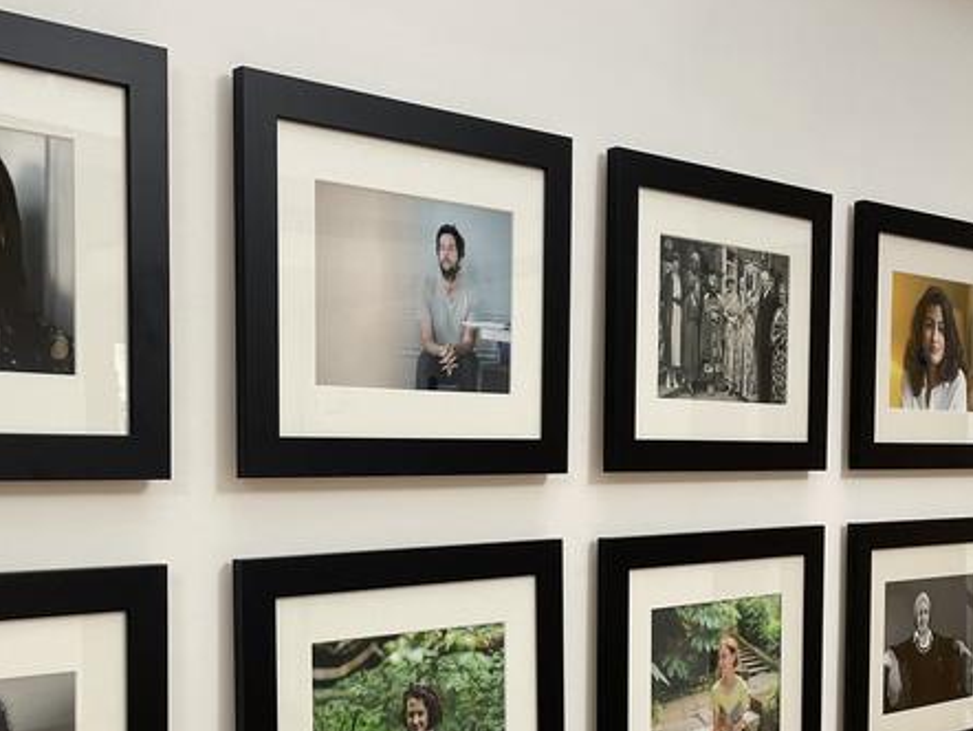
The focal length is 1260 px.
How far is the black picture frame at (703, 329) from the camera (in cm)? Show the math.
Edge pixels: (715, 167), (715, 472)
Physical span ≈ 30.1 cm
Span in the image = 472 - 167 = 305 px
Depth = focal length * physical span / span in the image = 1260 * 30.1 / 305 = 124.3 cm
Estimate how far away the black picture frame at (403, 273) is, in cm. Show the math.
Edge pixels: (395, 98), (395, 477)
Physical span ≈ 29.7 cm
Span in the image = 477 - 98 = 379 px
Depth = focal length * physical span / span in the image = 1260 * 29.7 / 379 = 98.7 cm
